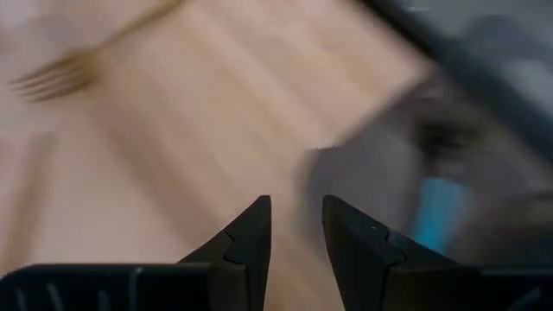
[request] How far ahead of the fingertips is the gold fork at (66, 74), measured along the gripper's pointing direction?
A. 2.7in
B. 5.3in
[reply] B
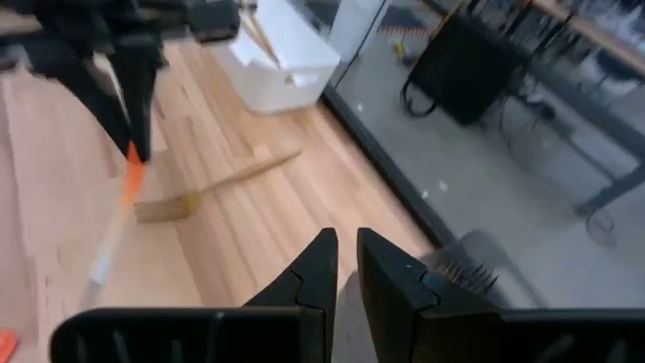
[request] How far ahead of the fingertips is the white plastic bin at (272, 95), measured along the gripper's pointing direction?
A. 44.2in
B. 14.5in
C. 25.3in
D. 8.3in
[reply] B
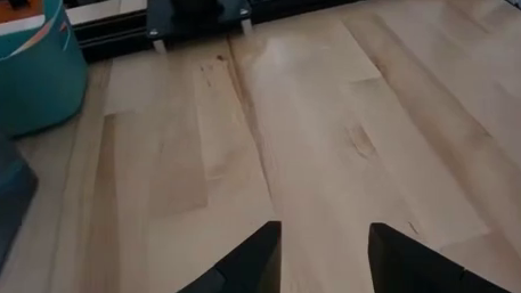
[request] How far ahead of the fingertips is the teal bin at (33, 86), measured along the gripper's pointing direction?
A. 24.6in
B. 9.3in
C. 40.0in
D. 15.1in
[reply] B
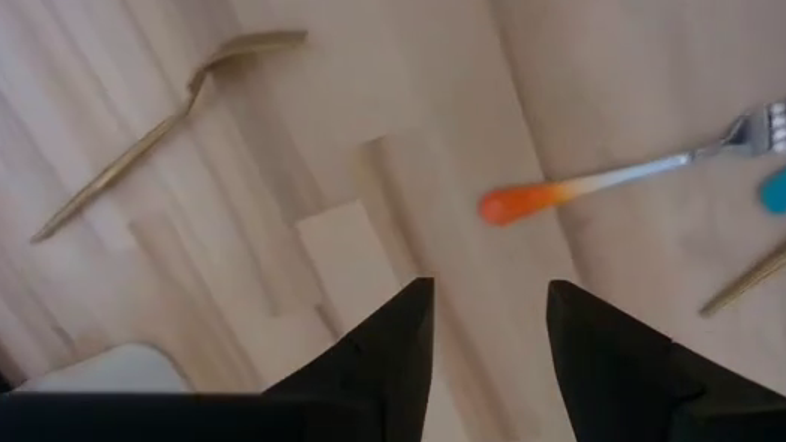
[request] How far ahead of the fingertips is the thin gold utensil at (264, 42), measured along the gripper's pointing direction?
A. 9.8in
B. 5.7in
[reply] B
